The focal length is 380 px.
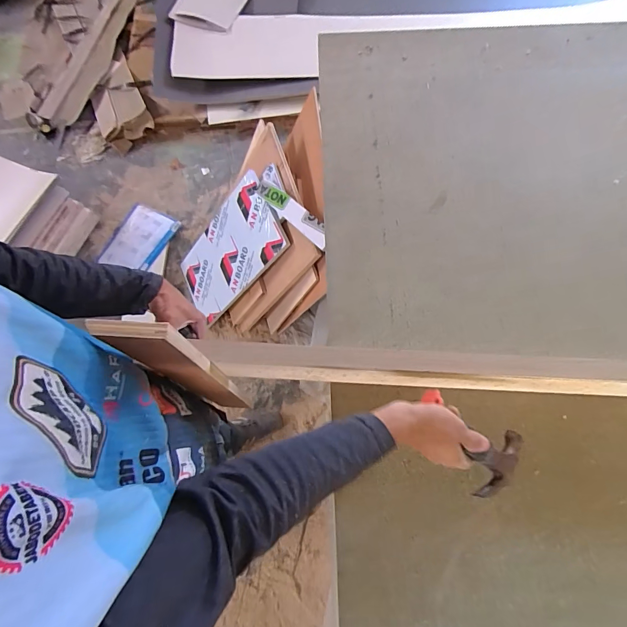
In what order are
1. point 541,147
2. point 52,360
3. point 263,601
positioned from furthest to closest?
point 263,601 > point 541,147 > point 52,360

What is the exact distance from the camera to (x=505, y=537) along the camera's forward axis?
56.9 cm

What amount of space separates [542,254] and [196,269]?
1180mm

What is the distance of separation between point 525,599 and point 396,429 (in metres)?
0.341

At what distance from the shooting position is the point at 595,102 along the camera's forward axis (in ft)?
2.641

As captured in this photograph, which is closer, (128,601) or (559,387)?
(128,601)

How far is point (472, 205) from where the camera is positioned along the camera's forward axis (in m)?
0.745

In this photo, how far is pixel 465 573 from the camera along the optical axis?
555mm

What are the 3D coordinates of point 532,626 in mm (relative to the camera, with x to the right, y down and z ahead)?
(305, 436, 534)

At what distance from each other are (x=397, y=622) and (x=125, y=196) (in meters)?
1.738

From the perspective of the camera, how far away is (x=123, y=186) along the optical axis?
168.3 cm

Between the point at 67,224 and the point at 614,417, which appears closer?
the point at 614,417

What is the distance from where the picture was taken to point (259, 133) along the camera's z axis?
1.331 meters

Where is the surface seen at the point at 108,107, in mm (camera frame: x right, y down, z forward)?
(-938, -945, 1761)

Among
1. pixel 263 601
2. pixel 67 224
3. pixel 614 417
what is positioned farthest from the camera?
pixel 67 224

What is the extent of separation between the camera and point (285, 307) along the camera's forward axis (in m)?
1.295

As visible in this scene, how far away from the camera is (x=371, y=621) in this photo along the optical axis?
534mm

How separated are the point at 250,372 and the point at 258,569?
38.51 inches

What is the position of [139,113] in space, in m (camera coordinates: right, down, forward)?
(-0.787, -0.909, 1.742)

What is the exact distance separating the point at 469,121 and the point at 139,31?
1.911m

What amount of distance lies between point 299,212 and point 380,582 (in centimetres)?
90.3

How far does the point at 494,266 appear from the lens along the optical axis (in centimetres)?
71.1
